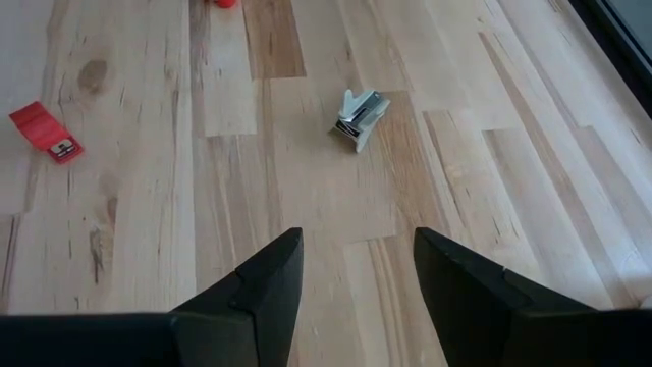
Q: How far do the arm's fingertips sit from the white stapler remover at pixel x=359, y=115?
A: It measures 13.5 cm.
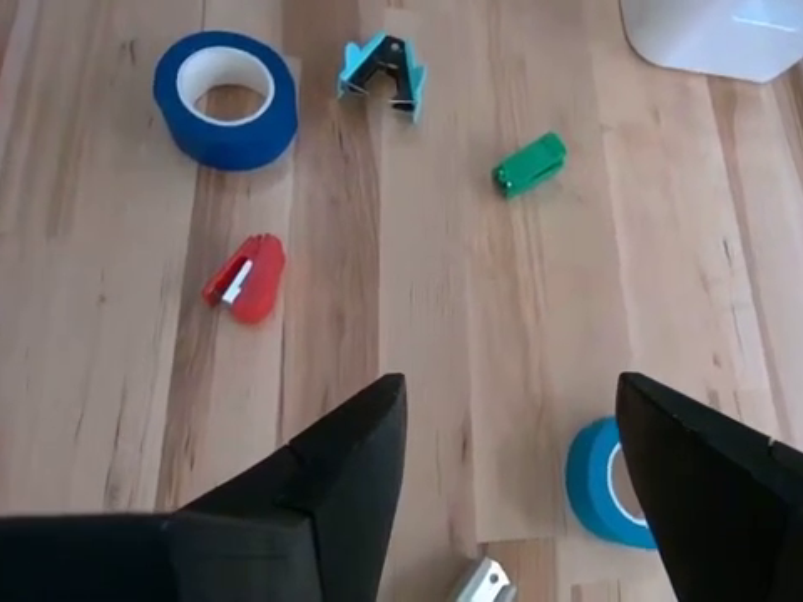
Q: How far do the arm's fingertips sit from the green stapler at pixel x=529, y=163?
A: It measures 20.3 cm.
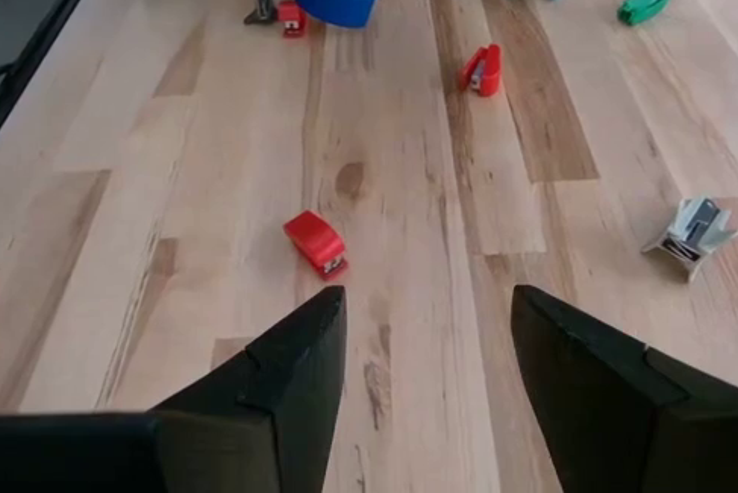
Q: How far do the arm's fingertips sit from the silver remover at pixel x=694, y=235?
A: It measures 19.9 cm.
